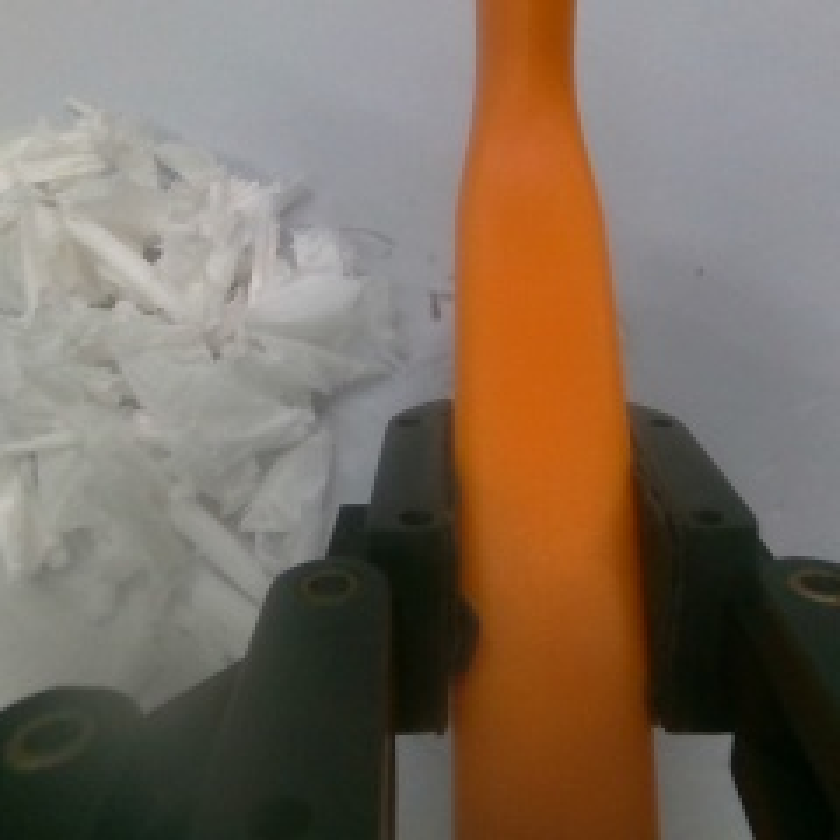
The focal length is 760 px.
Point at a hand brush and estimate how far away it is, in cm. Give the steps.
Pixel: (537, 351)
Edges: (456, 420), (628, 420)
Span in pixels = 628 − 456 = 172 px
Physical span ≈ 2.1 cm
Depth = focal length × physical span / span in pixels = 760 × 2.1 / 172 = 9.3 cm
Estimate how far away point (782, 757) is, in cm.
6.6
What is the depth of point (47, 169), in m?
0.19
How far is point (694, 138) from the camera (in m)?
0.20
